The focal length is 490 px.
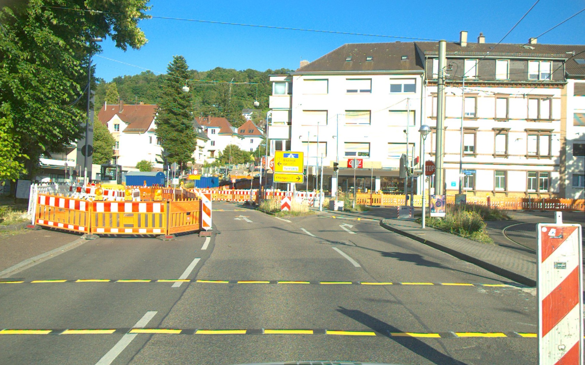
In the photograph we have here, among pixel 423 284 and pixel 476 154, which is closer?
pixel 423 284

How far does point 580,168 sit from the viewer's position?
4623 centimetres

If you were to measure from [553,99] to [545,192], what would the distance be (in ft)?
27.7

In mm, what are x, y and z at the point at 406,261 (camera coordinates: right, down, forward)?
(2335, 1658, 10481)

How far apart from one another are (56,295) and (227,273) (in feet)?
9.24

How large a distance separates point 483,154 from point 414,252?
3782 centimetres

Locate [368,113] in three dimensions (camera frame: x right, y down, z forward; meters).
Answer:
(6.95, -6.16, 47.94)

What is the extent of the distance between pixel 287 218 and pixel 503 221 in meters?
11.2

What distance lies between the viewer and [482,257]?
1062cm

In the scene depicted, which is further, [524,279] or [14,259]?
[14,259]

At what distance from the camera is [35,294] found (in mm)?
6971

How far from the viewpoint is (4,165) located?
15.6 m

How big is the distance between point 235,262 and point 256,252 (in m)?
1.63

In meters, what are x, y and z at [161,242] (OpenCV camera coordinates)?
(-3.70, 1.63, 13.36)

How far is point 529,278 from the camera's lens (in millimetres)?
8406

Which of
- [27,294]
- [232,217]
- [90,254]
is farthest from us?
[232,217]

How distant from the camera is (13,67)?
15.1 meters

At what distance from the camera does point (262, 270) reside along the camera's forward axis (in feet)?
29.8

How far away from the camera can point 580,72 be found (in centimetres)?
4655

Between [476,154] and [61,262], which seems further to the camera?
[476,154]

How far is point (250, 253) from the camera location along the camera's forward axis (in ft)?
36.9

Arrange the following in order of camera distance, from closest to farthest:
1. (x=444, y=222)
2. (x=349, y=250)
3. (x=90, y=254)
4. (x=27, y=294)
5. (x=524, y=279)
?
(x=27, y=294), (x=524, y=279), (x=90, y=254), (x=349, y=250), (x=444, y=222)

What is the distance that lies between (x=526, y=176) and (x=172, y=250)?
42.5m
